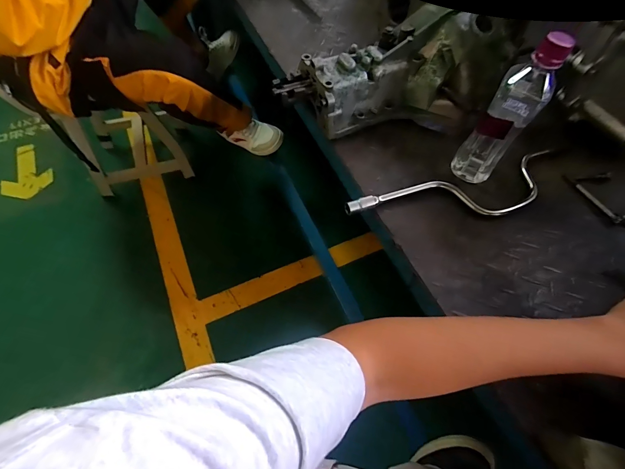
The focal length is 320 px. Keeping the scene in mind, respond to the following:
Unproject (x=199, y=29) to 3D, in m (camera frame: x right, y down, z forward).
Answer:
(-0.424, -0.767, 1.210)

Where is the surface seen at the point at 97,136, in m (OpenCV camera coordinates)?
(-0.917, -0.416, 1.373)

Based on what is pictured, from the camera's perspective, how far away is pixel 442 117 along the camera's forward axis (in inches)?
21.05

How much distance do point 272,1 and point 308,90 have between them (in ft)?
1.360

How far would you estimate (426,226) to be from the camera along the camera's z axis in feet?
1.479

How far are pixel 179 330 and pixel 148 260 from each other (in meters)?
0.293

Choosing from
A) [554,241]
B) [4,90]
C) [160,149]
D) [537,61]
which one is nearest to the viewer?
[537,61]

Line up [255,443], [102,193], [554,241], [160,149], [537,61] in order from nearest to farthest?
1. [255,443]
2. [537,61]
3. [554,241]
4. [102,193]
5. [160,149]

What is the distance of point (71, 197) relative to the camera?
1.315 metres

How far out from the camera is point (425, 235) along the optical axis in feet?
1.454

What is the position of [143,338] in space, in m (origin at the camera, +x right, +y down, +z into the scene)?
(-0.535, 0.327, 1.019)

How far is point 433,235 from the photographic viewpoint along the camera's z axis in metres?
0.444

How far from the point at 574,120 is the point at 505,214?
0.779 ft

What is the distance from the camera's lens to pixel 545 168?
527mm

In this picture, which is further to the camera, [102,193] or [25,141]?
[25,141]

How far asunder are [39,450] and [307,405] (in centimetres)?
12.6

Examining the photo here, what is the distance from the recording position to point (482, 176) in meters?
0.492

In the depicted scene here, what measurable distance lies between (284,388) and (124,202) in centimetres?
133.2

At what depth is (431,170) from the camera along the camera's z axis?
51.2cm

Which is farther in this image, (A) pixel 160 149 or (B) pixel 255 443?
(A) pixel 160 149

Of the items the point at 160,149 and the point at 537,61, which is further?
the point at 160,149

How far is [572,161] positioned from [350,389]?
21.64 inches

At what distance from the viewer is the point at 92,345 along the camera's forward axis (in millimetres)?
996
